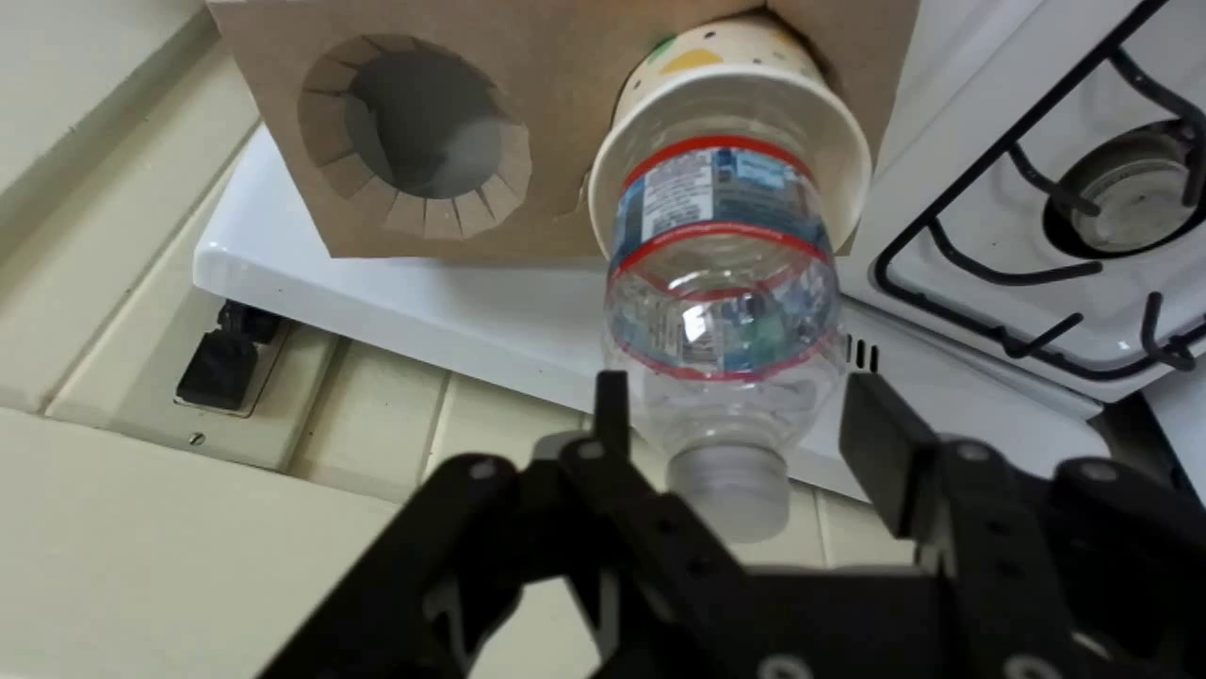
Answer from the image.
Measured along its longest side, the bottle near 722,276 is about 0.11 m.
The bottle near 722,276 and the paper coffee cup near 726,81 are 0.06 m apart.
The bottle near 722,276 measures 0.06 m across.
